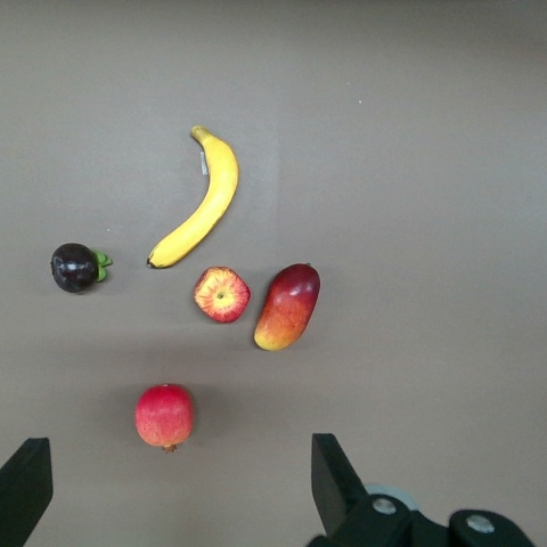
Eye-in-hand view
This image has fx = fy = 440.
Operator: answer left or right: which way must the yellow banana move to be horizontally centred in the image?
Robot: Right.
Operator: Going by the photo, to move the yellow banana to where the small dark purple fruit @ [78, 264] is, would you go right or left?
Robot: Left.
